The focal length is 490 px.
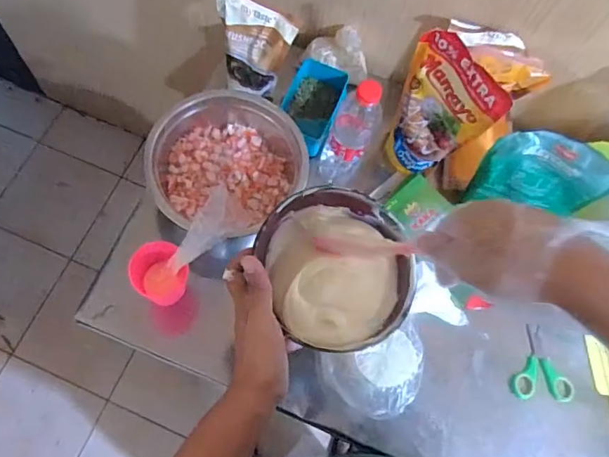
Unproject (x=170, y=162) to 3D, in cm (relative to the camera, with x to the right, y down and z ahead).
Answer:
(-20.3, -10.0, 73.1)

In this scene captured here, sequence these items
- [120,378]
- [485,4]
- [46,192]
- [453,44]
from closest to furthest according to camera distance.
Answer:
1. [453,44]
2. [485,4]
3. [120,378]
4. [46,192]

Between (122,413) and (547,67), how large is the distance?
1.24 m

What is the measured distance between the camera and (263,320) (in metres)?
0.43

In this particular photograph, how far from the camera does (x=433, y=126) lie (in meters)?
0.74

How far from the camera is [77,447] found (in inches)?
49.99

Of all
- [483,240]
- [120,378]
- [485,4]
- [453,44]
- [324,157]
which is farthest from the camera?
[120,378]

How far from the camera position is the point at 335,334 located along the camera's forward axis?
1.546 feet

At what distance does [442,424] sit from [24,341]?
115.9 centimetres

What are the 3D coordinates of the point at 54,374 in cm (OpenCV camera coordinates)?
(-68.3, 39.8, 131.2)

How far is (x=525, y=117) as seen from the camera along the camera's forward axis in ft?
2.82

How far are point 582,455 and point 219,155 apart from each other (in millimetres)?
674

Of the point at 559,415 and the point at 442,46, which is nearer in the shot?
the point at 442,46

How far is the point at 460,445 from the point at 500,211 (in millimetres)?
479

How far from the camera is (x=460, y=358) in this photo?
742 mm

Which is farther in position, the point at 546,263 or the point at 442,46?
the point at 442,46

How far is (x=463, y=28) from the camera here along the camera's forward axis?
74.5 centimetres

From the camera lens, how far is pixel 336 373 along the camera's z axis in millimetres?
674

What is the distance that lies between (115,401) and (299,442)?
1.636ft

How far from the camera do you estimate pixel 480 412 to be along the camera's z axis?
2.354ft

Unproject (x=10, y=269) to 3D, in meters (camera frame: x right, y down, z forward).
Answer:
(-0.842, 0.118, 1.366)

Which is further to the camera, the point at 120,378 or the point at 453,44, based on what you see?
the point at 120,378

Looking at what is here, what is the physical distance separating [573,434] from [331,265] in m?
0.49
